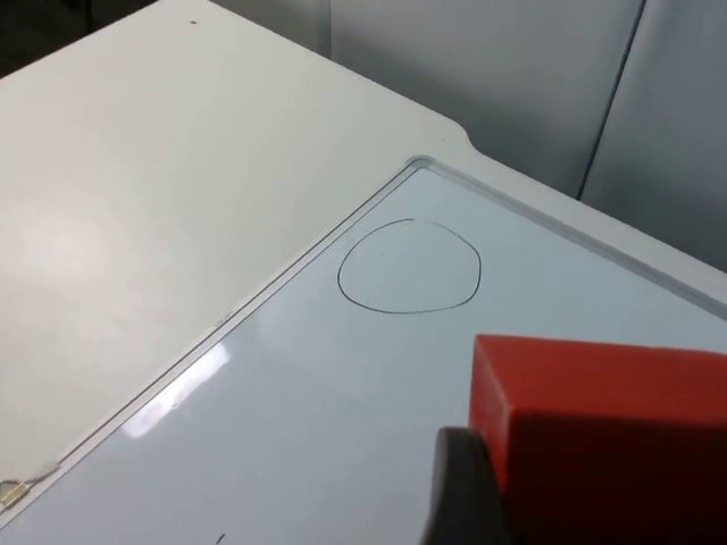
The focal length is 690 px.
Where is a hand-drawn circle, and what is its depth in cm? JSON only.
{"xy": [412, 266], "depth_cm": 65.6}
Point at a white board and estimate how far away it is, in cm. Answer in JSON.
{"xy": [293, 437], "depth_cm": 54.0}
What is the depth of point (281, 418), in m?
0.55
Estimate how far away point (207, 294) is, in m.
0.64
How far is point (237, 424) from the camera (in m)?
0.55
